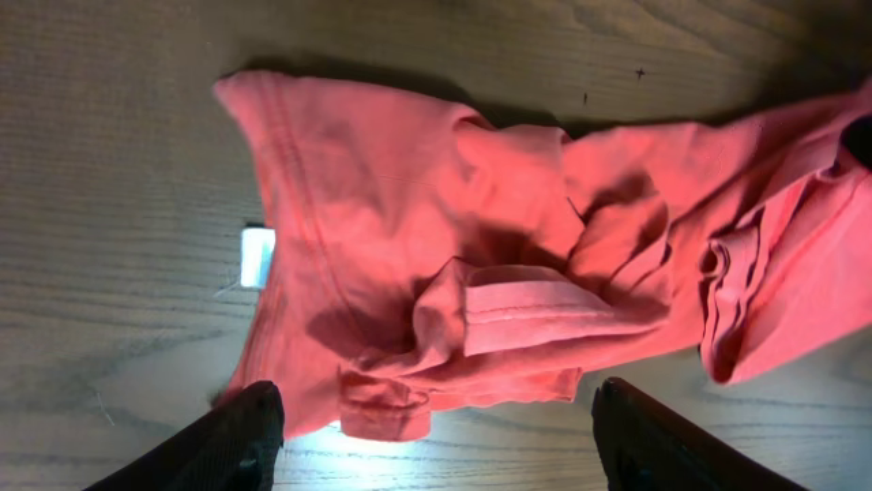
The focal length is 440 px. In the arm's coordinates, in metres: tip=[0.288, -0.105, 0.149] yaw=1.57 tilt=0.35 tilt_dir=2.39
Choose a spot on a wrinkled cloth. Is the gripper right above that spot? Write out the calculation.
Wrinkled cloth: at (510, 258)
Where the gripper would land: (371, 258)
Gap right in the image ≈ 0.078 m
Gap up in the image ≈ -0.005 m
Image right, in the arm's axes = (cos(yaw), sin(yaw)) = (cos(1.57), sin(1.57)) = (0.001, 1.000)
Image up, in the arm's axes = (-sin(yaw), cos(yaw)) = (-1.000, 0.001)
Move = gap right · image right + gap up · image up = 0.078 · (0.001, 1.000) + (-0.005) · (-1.000, 0.001) = (0.005, 0.078) m
Target = tip + move = (0.288, -0.105) + (0.005, 0.078) = (0.293, -0.027) m
Distance to move = √(0.005² + 0.078²) = 0.078 m
Lined up (within 0.02 m)? 0.078 ≥ 0.02, so no
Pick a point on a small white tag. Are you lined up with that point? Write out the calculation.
Small white tag: at (259, 237)
Where the gripper would land: (371, 258)
Gap right in the image ≈ -0.057 m
Gap up in the image ≈ 0.009 m
Image right, in the arm's axes = (cos(yaw), sin(yaw)) = (cos(1.57), sin(1.57)) = (0.001, 1.000)
Image up, in the arm's axes = (-sin(yaw), cos(yaw)) = (-1.000, 0.001)
Move = gap right · image right + gap up · image up = -0.057 · (0.001, 1.000) + 0.009 · (-1.000, 0.001) = (-0.009, -0.057) m
Target = tip + move = (0.288, -0.105) + (-0.009, -0.057) = (0.279, -0.162) m
Distance to move = √((-0.009)² + (-0.057)²) = 0.058 m
Lined up (within 0.02 m)? 0.058 ≥ 0.02, so no
